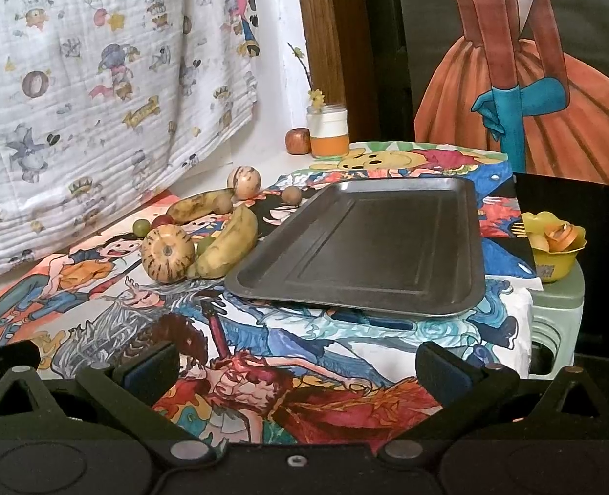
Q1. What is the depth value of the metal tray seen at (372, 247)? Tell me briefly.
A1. Somewhere near 34.7 centimeters.

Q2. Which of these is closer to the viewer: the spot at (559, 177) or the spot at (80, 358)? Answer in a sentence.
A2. The spot at (80, 358) is closer.

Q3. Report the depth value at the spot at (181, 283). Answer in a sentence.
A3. The spot at (181, 283) sits about 32.9 centimeters away.

